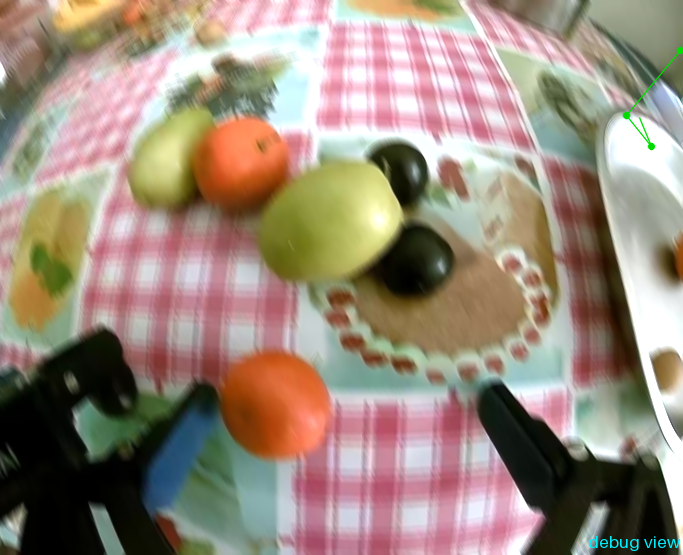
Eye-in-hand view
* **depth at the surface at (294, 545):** 3.5 inches
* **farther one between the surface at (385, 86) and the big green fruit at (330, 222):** the surface at (385, 86)
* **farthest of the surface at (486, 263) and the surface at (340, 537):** the surface at (486, 263)
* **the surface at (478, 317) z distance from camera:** 4.6 inches
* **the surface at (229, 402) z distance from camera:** 3.3 inches
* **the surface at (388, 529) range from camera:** 3.6 inches
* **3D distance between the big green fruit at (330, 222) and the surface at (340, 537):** 4.7 inches
